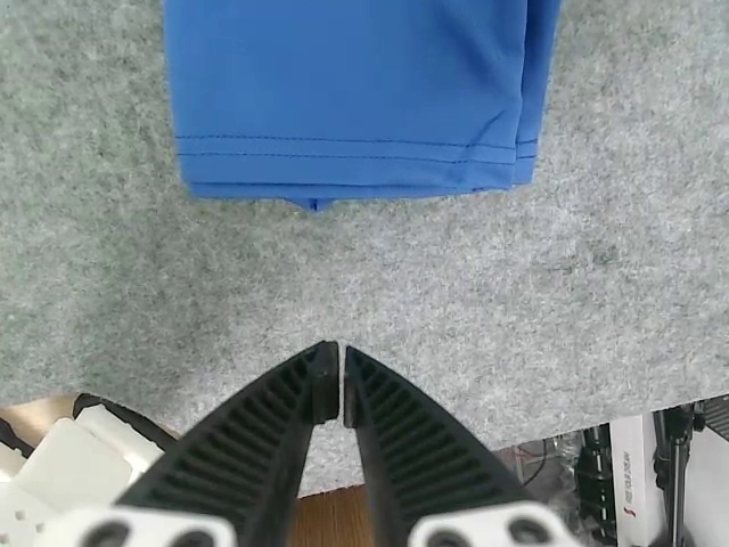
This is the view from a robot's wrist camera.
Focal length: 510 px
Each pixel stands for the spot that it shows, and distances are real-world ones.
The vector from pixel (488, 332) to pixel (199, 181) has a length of 6.3 inches.
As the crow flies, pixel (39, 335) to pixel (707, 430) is 45.1 inches.
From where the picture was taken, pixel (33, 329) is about 9.3 inches away.
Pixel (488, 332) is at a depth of 10.6 inches.
